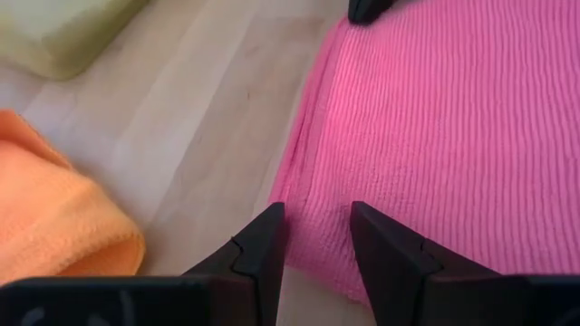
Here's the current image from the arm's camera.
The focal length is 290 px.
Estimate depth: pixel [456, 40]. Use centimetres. About 14.0 cm.
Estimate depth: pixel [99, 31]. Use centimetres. About 20.8 cm.
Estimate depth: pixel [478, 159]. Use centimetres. About 11.1 cm.
